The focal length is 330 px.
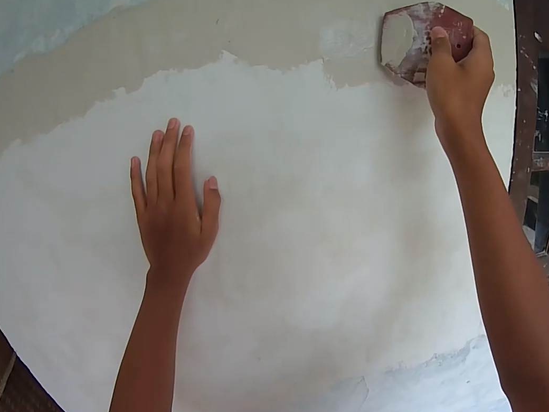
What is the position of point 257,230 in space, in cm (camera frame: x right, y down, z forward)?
(-2.0, 2.9, 38.8)

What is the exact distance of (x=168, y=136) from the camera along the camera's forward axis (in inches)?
13.15

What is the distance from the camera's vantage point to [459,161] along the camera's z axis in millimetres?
261

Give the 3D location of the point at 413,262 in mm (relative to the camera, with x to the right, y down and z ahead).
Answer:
(198, 79, 429)

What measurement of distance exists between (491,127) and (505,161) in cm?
6.0

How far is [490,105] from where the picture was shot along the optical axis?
359 millimetres

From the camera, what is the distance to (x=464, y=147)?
0.25m

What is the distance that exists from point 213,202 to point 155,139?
0.322 ft

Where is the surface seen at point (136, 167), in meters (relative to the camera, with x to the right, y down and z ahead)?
(-0.158, -0.047, 0.344)

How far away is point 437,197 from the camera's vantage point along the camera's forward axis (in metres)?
0.40

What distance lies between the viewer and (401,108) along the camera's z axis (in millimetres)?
354

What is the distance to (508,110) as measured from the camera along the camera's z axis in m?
0.36

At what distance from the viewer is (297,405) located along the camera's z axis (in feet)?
1.72

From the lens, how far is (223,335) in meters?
0.44
